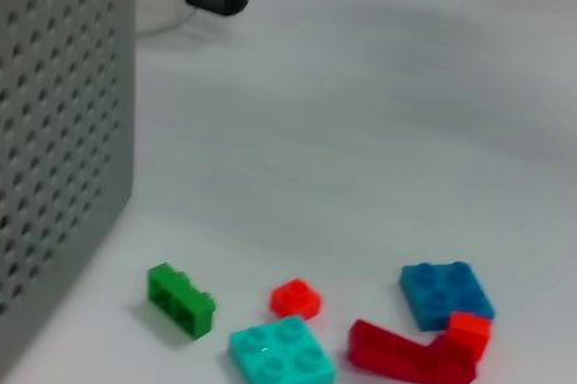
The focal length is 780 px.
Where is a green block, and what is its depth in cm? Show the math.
Location: (189, 307)
Edge pixels: (149, 270), (211, 325)
Size in the image = sqrt((211 - 149)**2 + (325 - 270)**2) = 83 px
Real size ~ 3.4 cm
Depth = focal length * real size / size in the image = 780 * 3.4 / 83 = 32.0 cm
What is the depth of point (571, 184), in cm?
42.4
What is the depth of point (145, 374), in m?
0.298
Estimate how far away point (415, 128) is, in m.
0.455
